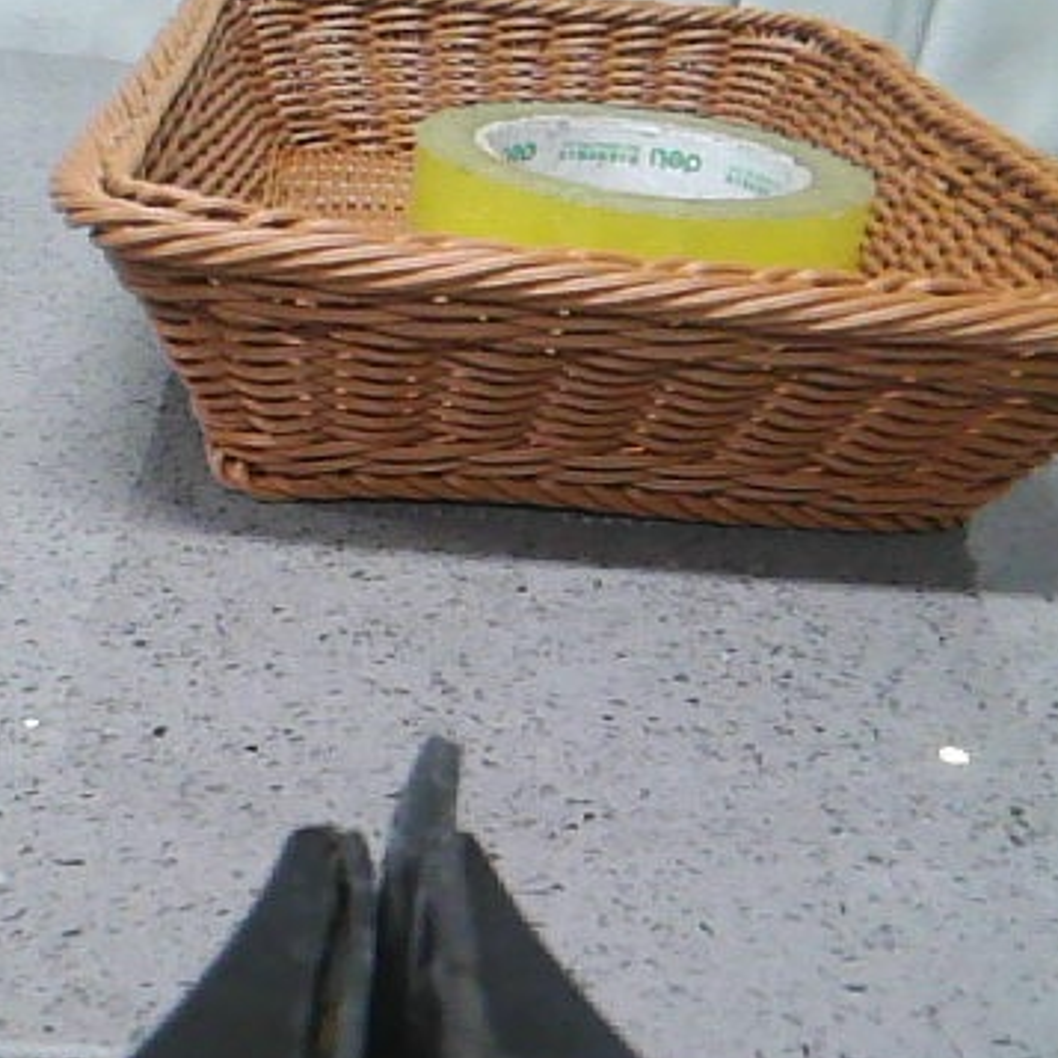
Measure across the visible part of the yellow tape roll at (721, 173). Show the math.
Physical size ≈ 10.3 cm
Edge pixels: (417, 161), (868, 205)
Size in pixels = √((868 − 417)² + (205 − 161)²) = 453 px
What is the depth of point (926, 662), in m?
0.28
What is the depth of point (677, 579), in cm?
30.5
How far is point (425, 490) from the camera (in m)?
0.32
